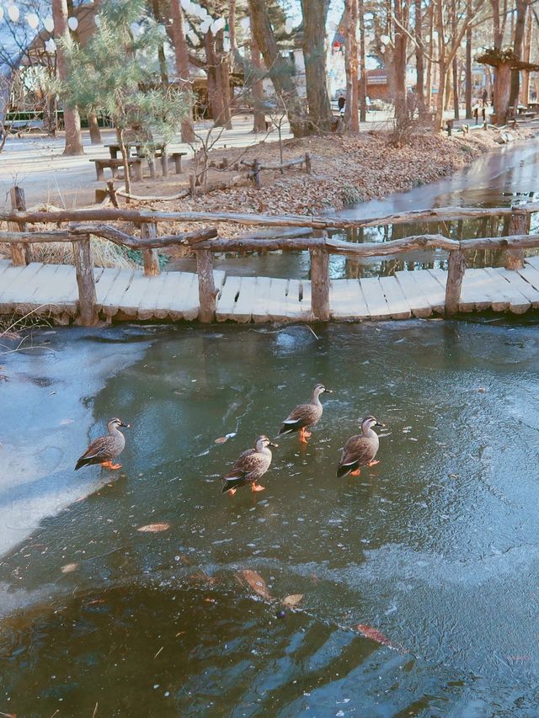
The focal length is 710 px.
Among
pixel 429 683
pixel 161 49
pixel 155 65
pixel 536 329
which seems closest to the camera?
pixel 429 683

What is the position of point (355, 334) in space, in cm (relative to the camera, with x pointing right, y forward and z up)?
(103, 850, 29)

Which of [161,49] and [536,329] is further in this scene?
[161,49]

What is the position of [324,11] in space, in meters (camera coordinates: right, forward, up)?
(1.89, 24.25, 11.90)

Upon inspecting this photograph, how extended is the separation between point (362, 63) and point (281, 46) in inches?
377

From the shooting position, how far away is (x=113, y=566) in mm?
4547

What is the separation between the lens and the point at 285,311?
8805 millimetres

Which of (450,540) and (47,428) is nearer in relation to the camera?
(450,540)

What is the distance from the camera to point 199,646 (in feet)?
12.7

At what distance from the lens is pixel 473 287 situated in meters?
9.12

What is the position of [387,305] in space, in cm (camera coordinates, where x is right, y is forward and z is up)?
(148, 888, 67)

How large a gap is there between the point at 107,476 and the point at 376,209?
12693 millimetres

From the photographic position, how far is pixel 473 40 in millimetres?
67000

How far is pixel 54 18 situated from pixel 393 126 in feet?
37.7

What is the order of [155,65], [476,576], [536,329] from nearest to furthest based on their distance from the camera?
1. [476,576]
2. [536,329]
3. [155,65]

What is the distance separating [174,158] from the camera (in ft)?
63.6

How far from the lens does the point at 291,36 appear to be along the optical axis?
31984 mm

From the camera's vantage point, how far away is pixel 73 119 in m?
22.9

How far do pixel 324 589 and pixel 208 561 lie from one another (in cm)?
78

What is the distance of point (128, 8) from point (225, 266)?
22.5 ft

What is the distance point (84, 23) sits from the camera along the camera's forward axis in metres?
33.8

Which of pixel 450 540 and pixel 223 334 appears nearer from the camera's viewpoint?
pixel 450 540

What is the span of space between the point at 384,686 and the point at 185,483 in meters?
2.34
